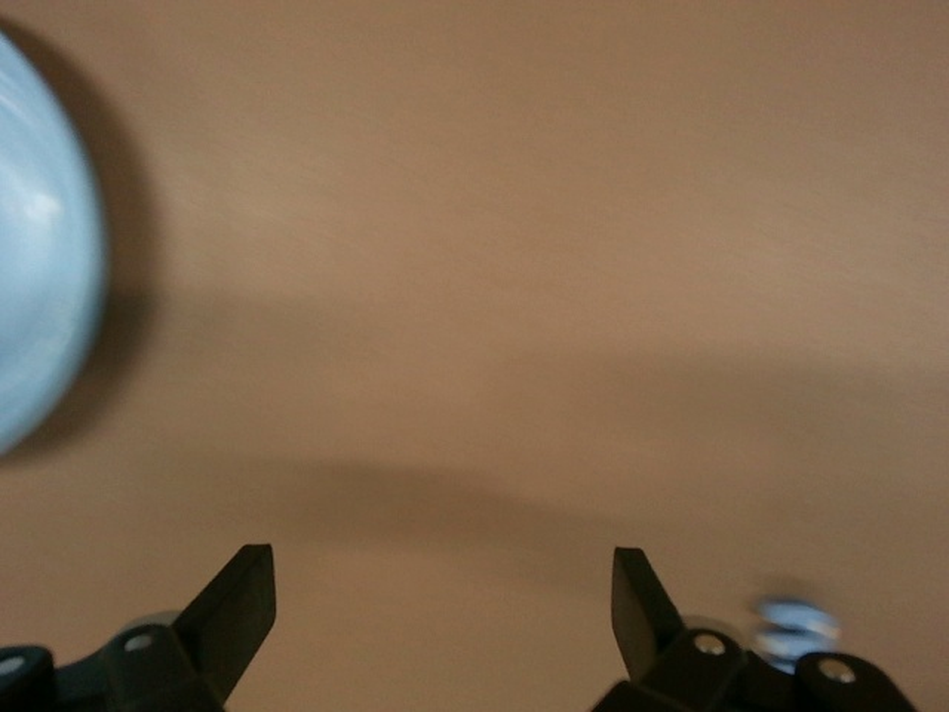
### Left or right of the claw is the blue plate at (51, 211)?
1: right 2: left
2

### If the end effector travels 20 centimeters straight along where it's pointed, does it stop short of the blue plate at (51, 211)?
1: No 2: Yes
1

### Find how much the blue plate at (51, 211) is above or below the end effector axis, per the wrist camera.
1: 11.8 centimeters up 2: 11.8 centimeters down
1

